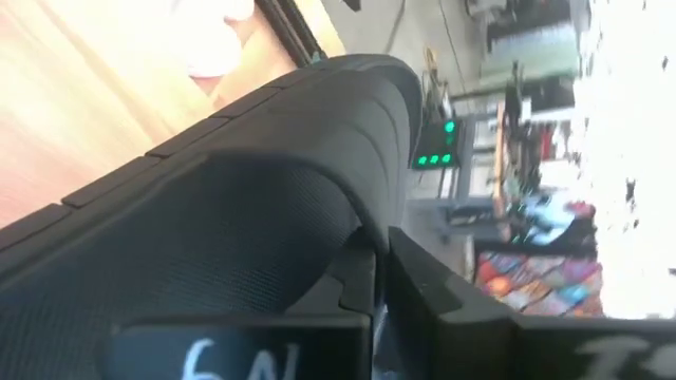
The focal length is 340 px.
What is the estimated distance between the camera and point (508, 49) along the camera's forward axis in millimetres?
4170

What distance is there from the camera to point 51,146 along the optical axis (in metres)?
0.32

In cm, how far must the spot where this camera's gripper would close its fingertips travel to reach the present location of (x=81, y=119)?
37.5

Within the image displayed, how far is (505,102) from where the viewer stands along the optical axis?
4.12 m

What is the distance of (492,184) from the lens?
3.47m

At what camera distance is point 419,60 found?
155.23 inches

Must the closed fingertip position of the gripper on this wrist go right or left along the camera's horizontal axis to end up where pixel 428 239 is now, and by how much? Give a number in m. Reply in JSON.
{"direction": "right", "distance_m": 1.078}

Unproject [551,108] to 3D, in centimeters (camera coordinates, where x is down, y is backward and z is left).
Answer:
(-93.5, -389.2, -248.4)

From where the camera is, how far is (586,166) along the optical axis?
3697mm

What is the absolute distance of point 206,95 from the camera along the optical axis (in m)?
0.49

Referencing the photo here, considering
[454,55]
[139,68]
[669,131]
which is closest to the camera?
[139,68]

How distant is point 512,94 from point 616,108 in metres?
1.03

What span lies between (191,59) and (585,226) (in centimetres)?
437.5

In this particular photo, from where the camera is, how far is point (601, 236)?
11.793 ft

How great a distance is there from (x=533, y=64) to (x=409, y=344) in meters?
4.84

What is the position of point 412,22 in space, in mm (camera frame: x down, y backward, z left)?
(-1855, -3763, -837)

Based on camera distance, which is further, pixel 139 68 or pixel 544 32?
pixel 544 32

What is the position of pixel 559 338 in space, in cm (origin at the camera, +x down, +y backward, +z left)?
(1.5, -3.3, -2.2)

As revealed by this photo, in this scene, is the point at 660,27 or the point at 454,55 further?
the point at 454,55

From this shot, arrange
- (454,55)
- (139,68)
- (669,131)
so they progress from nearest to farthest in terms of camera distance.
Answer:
(139,68), (669,131), (454,55)

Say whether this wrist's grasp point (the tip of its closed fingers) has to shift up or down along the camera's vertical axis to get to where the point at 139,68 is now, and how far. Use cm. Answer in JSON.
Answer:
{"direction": "up", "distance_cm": 16.4}

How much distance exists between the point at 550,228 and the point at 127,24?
4.35 meters

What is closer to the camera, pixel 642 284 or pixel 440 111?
pixel 642 284

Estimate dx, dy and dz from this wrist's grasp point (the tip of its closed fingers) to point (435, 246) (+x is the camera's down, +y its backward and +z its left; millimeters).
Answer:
(705, -4144, -1223)

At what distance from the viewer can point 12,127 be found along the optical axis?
299mm

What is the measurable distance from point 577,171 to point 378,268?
4514 mm

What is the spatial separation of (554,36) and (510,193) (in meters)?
2.01
